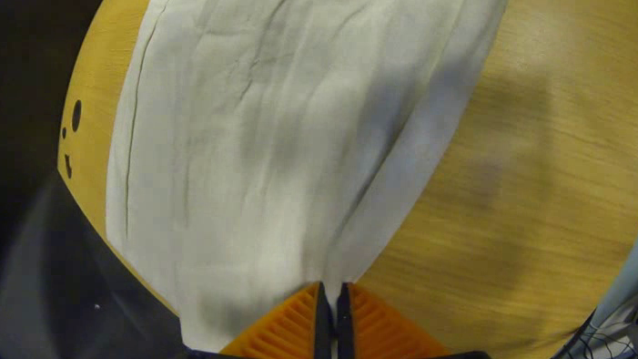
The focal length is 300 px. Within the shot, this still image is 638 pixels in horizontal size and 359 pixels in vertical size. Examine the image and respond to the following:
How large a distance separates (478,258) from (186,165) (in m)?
0.19

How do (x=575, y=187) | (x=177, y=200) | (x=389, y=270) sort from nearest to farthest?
(x=575, y=187) → (x=389, y=270) → (x=177, y=200)

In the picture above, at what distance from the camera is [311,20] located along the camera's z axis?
0.14 metres

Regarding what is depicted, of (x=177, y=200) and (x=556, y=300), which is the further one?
(x=177, y=200)

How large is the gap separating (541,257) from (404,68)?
0.404 feet

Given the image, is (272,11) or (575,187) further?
(272,11)

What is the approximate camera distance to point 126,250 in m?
0.25

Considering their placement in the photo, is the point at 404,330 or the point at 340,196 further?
the point at 340,196

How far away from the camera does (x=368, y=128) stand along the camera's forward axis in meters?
0.13

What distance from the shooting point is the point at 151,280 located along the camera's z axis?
231 millimetres

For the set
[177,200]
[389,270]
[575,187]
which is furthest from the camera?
[177,200]

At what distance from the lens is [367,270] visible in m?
0.14

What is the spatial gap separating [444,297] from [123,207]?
0.28m

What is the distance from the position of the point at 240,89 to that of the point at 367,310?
0.15 meters

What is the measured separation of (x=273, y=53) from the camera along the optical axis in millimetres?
153

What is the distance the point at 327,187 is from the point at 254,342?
9.0 cm

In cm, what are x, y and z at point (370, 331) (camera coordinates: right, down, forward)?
(1.9, 6.9, 10.1)

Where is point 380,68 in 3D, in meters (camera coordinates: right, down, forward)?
(0.029, -0.060, 0.127)

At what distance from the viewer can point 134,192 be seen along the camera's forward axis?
229mm

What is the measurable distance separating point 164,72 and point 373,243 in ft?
0.70

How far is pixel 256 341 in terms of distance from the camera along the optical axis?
95 mm

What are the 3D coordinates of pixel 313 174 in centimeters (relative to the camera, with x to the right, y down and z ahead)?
(-0.3, -0.3, 15.0)

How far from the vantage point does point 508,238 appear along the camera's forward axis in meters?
0.11
